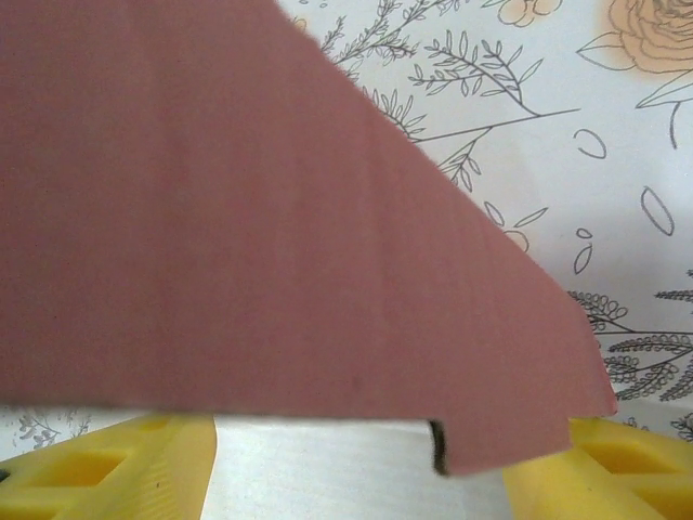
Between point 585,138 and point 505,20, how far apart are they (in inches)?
2.02

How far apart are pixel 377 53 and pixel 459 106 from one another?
4.8 centimetres

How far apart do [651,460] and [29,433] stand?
0.369 m

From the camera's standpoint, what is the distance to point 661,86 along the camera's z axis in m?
0.106

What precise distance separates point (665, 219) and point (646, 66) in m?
0.041

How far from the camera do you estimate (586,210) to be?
4.36 inches

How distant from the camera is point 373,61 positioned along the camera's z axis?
0.167 m

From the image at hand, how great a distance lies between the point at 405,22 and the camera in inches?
6.33

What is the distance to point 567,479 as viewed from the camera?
0.065m

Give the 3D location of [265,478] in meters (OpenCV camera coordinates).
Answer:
(-0.032, 0.082, 0.158)

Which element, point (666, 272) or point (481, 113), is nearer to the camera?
point (666, 272)

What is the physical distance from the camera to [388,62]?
0.162m

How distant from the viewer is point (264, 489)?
15.7cm

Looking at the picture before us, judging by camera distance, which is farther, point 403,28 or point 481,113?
point 403,28

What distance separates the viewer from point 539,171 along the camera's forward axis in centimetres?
12.0

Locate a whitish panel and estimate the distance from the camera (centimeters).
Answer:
(325, 471), 14.3 centimeters

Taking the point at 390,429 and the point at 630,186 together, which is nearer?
the point at 630,186

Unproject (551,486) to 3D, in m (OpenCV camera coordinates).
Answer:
(0.034, 0.038, 0.070)
